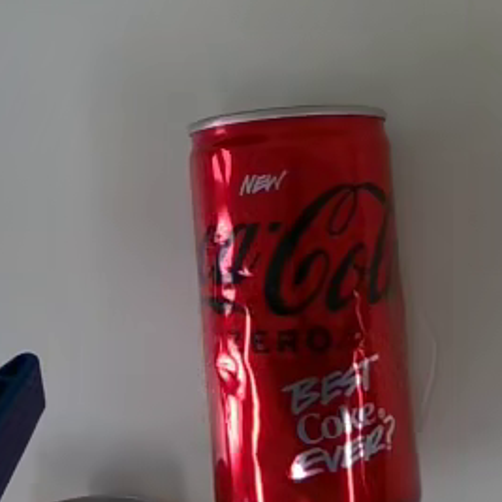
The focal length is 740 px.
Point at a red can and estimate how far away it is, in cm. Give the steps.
Location: (303, 331)
Edges: (204, 344), (405, 329)
Size in pixels = sqrt((405 - 204)**2 + (344 - 329)**2) = 202 px
True size ~ 5.0 cm
Distance = focal length * true size / size in pixels = 740 * 5.0 / 202 = 18.3 cm
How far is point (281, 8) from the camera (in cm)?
22.8
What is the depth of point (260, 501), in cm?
16.8
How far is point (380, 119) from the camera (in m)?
0.190
